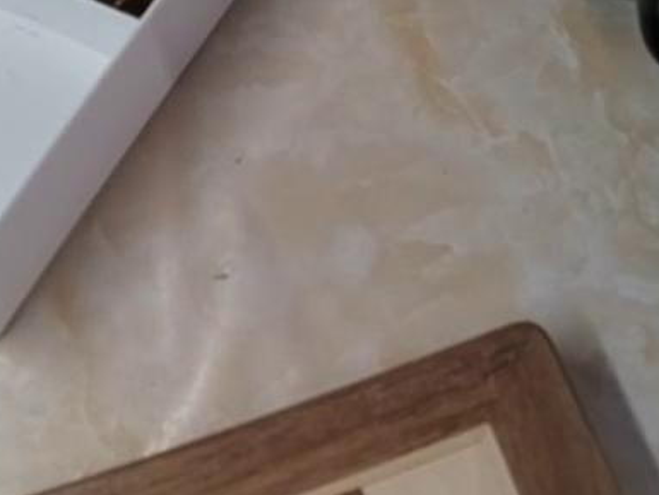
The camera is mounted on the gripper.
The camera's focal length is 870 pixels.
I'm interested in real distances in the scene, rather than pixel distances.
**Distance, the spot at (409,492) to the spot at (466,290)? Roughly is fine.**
6 cm.

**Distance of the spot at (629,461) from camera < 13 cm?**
No.

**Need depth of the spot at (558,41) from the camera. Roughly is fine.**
27 cm.

